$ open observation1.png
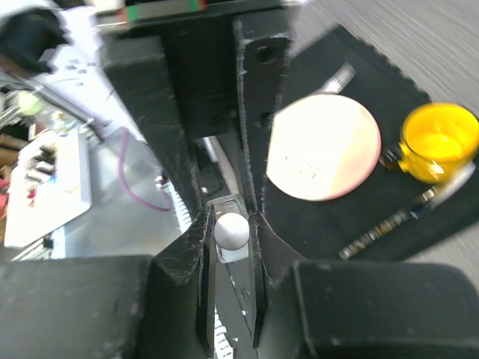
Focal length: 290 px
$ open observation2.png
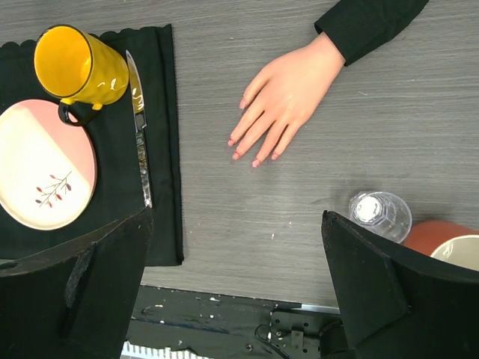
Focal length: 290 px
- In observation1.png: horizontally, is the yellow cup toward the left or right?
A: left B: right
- B
